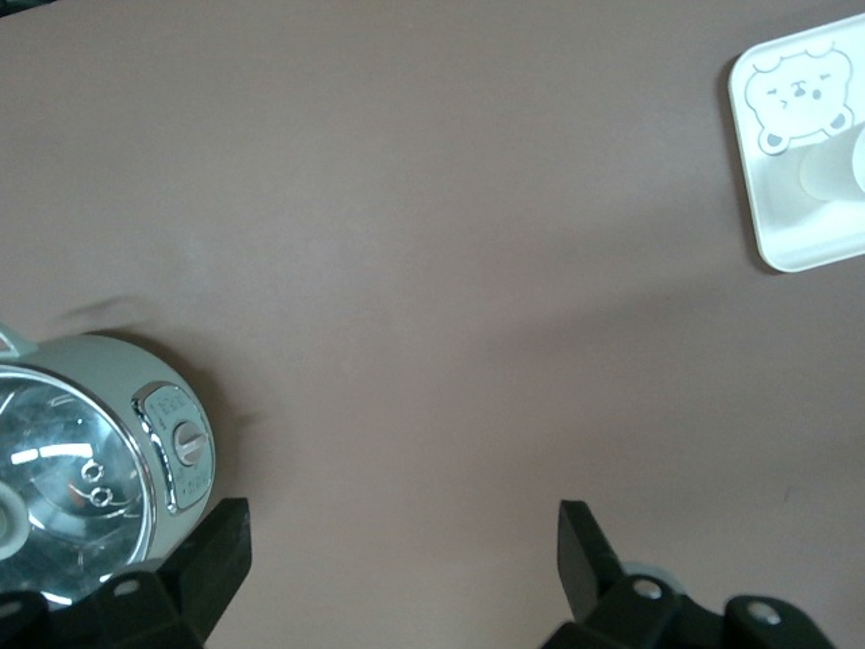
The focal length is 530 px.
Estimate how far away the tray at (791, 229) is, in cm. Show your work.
True size ≈ 22.5 cm
Edges: (796, 34), (796, 271)
Size in the image = 271 − 34 = 237 px
Depth = focal length × true size / size in the image = 530 × 22.5 / 237 = 50.3 cm
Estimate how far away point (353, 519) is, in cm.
57.7
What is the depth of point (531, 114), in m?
0.513
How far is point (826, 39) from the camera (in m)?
0.497
